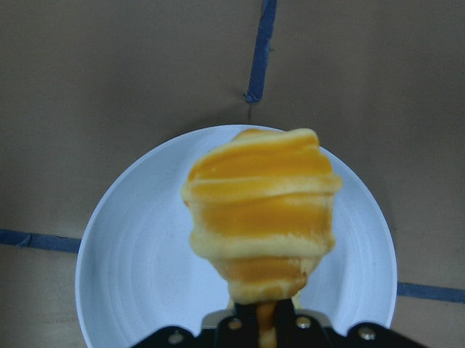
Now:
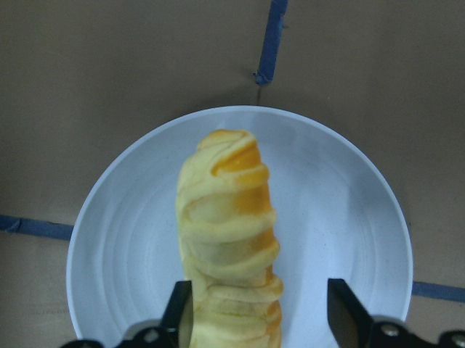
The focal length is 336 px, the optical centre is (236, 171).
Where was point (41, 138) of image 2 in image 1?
[49, 159]
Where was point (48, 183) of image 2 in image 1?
[56, 200]
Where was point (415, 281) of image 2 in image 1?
[401, 282]
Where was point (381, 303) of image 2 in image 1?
[370, 303]
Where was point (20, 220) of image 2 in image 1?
[31, 235]
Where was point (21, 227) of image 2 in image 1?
[31, 241]
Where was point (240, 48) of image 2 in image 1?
[231, 70]
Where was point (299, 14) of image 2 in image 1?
[285, 38]
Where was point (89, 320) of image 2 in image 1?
[96, 327]
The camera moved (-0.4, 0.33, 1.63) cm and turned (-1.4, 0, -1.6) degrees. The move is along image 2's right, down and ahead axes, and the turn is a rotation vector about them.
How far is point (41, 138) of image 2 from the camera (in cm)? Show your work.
Match in image 1: (49, 159)
Lens distortion: small
Without the rotation = (49, 159) rotated by (1.4, 0, 1.6) degrees = (49, 146)
Shift in x = 49 − 41 = 8 px, too small to triangulate
Depth by eye ≈ 20.8 cm
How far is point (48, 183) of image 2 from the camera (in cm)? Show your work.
Match in image 1: (56, 200)
Lens distortion: small
Without the rotation = (56, 200) rotated by (1.4, 0, 1.6) degrees = (56, 187)
Shift in x = 56 − 48 = 8 px, too small to triangulate
Depth by eye ≈ 21.1 cm
